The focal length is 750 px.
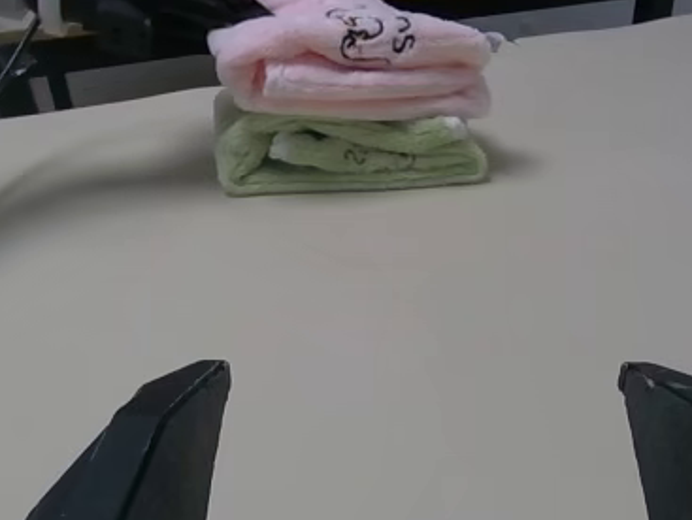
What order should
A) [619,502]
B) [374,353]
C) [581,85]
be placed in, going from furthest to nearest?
[581,85] → [374,353] → [619,502]

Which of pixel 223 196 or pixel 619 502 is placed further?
pixel 223 196

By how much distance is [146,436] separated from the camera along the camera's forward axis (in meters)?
0.096

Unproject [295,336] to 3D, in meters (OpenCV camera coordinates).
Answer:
(-0.023, 0.035, 0.333)

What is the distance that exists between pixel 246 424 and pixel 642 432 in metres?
0.190

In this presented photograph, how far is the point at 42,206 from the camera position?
18.84 inches

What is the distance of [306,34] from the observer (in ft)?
1.426

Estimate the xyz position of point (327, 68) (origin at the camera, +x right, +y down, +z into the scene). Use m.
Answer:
(-0.011, -0.110, 0.443)

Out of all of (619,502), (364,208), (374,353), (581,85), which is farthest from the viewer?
(581,85)

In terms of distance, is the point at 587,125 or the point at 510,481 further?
the point at 587,125

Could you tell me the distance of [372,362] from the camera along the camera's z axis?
31.4cm

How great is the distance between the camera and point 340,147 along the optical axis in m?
0.473

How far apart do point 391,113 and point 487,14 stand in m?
0.900

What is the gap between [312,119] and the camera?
46.6 cm

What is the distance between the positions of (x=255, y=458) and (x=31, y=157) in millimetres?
389

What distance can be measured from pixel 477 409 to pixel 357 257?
0.139m

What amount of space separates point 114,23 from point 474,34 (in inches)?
8.30

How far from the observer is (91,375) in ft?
1.029

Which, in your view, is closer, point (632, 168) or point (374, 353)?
point (374, 353)

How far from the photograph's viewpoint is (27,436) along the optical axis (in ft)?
0.916

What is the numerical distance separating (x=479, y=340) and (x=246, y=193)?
21.3cm

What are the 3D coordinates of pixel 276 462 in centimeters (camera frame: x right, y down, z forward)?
(-2.5, 7.3, 26.2)

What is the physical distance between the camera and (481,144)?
0.545 metres
